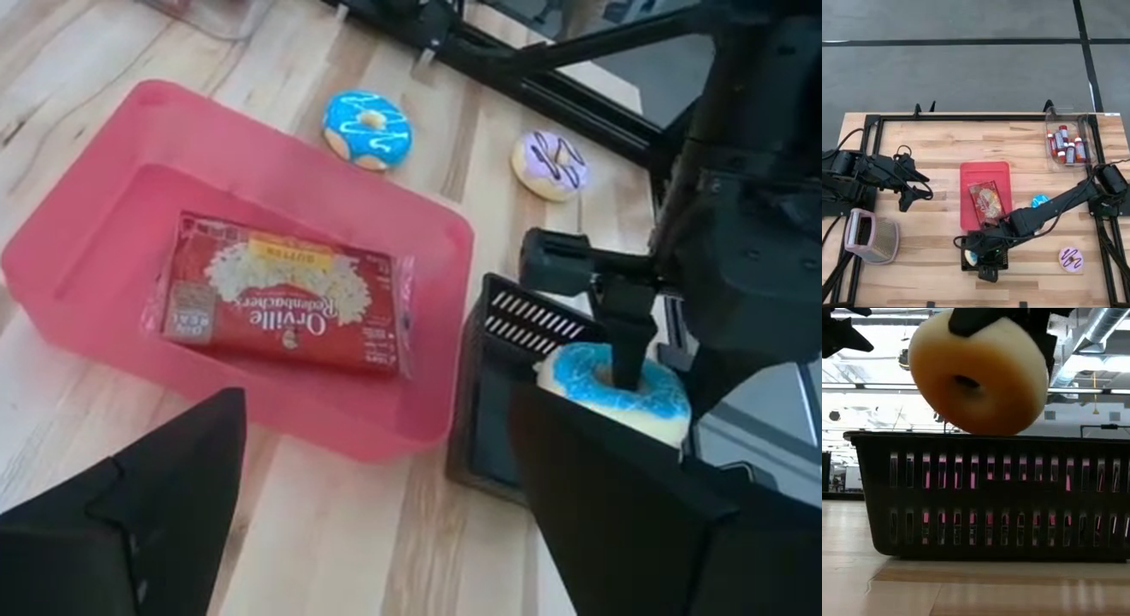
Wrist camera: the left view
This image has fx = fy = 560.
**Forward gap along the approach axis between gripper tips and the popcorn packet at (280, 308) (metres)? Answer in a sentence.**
The along-axis distance from the fingertips to the popcorn packet at (280, 308) works out to 0.254 metres.

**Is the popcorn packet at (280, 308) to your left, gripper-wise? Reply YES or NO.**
YES

